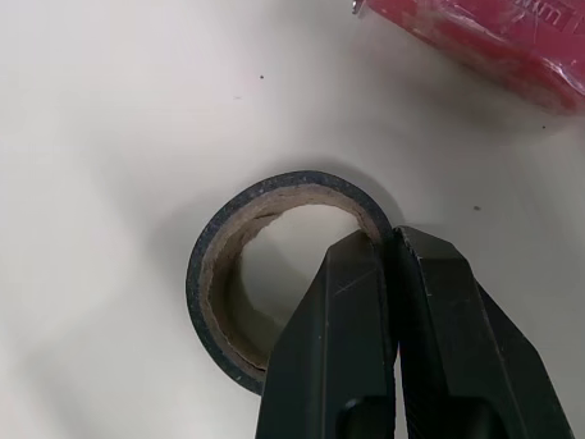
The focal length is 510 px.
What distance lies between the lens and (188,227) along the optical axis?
0.340 feet

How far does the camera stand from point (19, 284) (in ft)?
0.362

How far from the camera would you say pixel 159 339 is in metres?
0.103

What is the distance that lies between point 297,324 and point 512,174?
56 millimetres

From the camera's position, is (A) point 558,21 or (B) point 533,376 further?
(A) point 558,21

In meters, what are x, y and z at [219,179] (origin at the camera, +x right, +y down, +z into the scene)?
(-0.015, -0.008, 0.104)

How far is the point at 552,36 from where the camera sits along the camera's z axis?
84 mm

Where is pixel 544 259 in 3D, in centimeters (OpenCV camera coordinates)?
(5.0, 0.8, 9.6)

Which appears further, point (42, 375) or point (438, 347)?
point (42, 375)

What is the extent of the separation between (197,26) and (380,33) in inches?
1.54

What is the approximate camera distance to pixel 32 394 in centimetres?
10.8

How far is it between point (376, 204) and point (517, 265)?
0.031m

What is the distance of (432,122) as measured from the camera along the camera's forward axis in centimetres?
9.9

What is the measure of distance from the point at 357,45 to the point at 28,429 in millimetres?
103

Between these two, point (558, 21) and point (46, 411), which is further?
point (46, 411)

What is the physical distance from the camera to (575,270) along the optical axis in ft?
0.312

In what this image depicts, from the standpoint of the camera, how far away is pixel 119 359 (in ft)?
0.343
